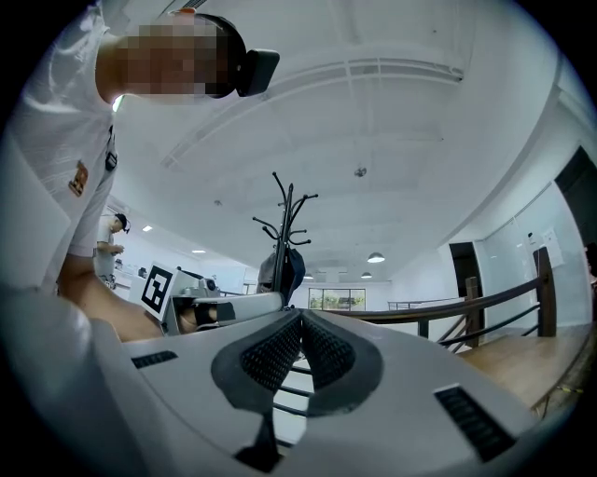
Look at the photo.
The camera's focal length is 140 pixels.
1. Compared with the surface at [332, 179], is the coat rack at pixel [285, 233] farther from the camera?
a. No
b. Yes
a.
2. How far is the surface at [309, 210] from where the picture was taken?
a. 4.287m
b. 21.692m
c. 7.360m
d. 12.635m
a.
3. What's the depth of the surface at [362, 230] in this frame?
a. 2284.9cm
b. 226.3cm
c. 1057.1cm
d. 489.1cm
d.
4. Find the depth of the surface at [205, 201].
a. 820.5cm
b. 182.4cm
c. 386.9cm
c.
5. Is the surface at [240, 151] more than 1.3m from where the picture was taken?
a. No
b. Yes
b.
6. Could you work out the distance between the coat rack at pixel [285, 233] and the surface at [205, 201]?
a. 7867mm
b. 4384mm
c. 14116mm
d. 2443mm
b.
